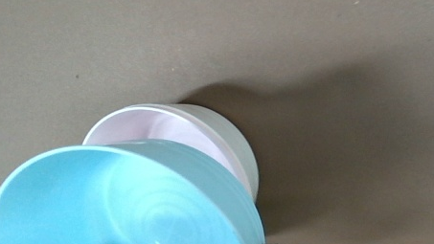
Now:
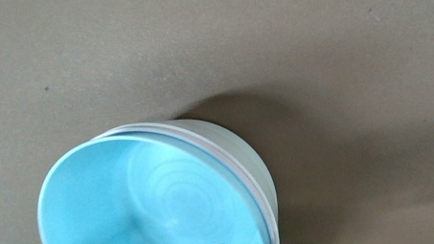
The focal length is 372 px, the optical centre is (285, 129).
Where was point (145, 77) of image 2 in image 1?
[156, 67]
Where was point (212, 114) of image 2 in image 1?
[209, 101]
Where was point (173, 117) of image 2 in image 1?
[178, 101]
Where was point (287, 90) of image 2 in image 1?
[273, 81]
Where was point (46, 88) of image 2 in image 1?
[77, 76]
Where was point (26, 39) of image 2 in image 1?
[62, 35]
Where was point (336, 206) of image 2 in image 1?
[314, 181]
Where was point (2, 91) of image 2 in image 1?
[41, 78]
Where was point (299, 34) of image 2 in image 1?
[283, 34]
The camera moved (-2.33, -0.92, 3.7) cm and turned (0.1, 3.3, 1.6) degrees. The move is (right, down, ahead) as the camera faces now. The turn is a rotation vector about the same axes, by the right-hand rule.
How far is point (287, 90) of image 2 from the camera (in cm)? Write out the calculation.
Same point in image 1: (273, 81)
Lens distortion: small
With the camera's turn undone = (273, 81) rotated by (-0.1, -3.3, -1.6) degrees = (250, 82)
Parallax in x = 250 - 287 = -37 px
Pixels from centre = 250 - 285 = -35 px
Depth = (focal length · move right - pixels from centre · move ahead) / parallax = (372 · (-2.33) - (-35) · 3.7) / (-37) = (-866.76 - (-129.5)) / (-37) = -737.26 / (-37) = 19.9 cm
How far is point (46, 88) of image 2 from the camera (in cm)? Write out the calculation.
Same point in image 1: (77, 76)
Lens distortion: small
With the camera's turn undone = (77, 76) rotated by (-0.1, -3.3, -1.6) degrees = (46, 81)
Parallax in y = 81 - 88 = -7 px, too small to triangulate
Depth by eye ≈ 22.4 cm
